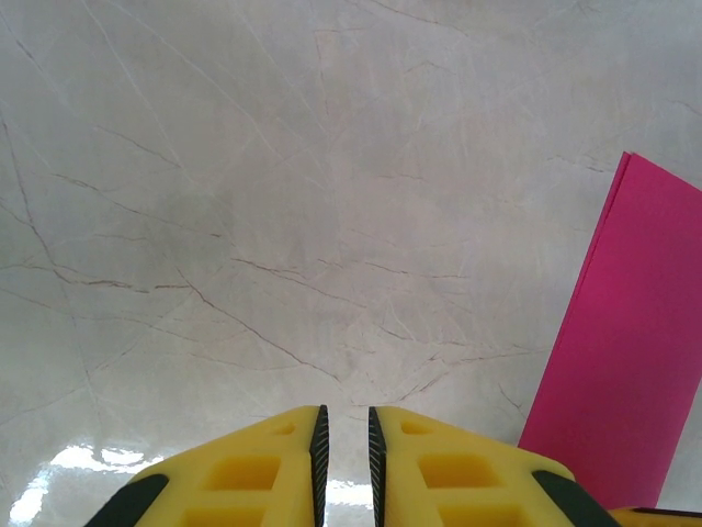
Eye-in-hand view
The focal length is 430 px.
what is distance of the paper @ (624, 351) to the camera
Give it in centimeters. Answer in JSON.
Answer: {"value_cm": 20.1}
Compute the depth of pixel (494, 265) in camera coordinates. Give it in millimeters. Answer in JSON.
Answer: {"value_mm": 172}
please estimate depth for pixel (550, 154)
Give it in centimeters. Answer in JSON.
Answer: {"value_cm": 17.7}
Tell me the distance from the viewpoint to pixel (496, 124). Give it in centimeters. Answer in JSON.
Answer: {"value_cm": 16.7}
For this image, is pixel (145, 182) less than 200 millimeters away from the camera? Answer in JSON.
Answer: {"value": true}
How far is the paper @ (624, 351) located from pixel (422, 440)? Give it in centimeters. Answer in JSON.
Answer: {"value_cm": 17.5}
